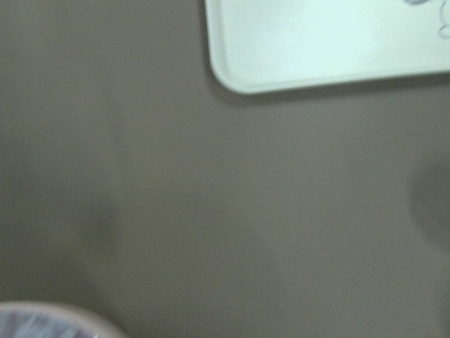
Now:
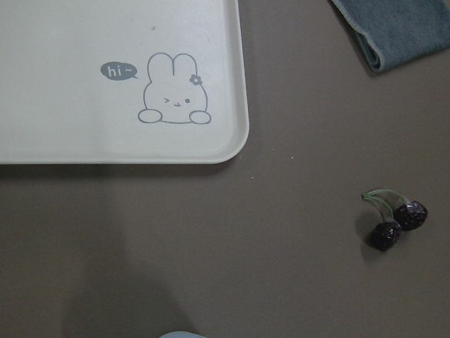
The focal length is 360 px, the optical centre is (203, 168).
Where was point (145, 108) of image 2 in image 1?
[444, 25]
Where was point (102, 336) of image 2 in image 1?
out of view
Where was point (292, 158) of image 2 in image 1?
out of view
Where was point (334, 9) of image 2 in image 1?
out of view
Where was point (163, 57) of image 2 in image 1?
out of view
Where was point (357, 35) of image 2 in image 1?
out of view
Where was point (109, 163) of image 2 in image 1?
[431, 70]
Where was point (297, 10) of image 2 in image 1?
out of view
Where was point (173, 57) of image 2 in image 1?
out of view
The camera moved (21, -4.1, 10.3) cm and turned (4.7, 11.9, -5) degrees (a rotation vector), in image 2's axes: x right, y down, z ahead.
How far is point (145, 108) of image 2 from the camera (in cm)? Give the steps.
Same point in image 1: (444, 25)
Lens distortion: small
Corrected for the turn = (444, 25) rotated by (-4.7, -11.9, 5) degrees = (352, 87)
Disparity in x = 352 − 145 = 207 px
Pixels from centre = 352 − 203 = 149 px
Depth = (focal length × move right − pixels from centre × move ahead) / disparity = (360 × 21 − 149 × 10.3) / 207 = (7560 − 1534.7) / 207 = 6025.3 / 207 = 29.1 cm
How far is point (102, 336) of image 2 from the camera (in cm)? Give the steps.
Same point in image 1: out of view, so can't triangulate
Estimated depth ≈ 24.7 cm
